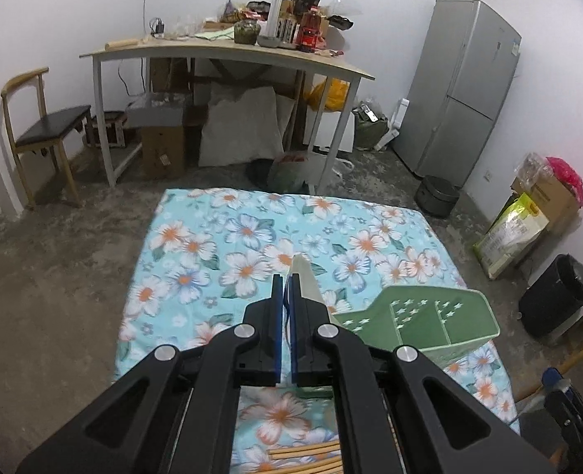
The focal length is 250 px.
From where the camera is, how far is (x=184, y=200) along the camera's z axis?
42.5cm

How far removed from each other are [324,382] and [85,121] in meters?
1.641

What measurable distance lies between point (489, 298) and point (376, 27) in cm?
215.5

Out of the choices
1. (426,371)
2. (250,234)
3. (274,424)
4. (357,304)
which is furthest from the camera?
(250,234)

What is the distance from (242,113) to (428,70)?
158.8 centimetres

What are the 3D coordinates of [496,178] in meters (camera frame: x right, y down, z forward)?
(1.785, -0.471, 1.627)

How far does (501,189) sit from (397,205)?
1.124 meters

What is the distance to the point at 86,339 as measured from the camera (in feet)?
1.884

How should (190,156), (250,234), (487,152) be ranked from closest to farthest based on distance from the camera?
1. (250,234)
2. (190,156)
3. (487,152)

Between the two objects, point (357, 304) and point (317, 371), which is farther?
point (357, 304)

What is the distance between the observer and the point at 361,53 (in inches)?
64.98

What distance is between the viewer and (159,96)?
106.1 centimetres

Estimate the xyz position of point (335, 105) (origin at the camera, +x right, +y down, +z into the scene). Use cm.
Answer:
(32.1, -93.9, 163.9)

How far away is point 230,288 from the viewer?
0.312m

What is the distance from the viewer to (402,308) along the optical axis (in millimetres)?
226

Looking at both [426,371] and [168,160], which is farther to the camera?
[168,160]

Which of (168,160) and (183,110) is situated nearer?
(183,110)

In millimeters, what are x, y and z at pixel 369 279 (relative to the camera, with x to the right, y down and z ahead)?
(119, 65, 372)

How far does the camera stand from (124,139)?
4.360ft

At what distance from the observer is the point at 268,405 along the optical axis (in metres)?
0.219

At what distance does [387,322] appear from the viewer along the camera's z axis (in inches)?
8.17

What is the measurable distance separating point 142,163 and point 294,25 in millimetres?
1152

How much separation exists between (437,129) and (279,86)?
3.994ft
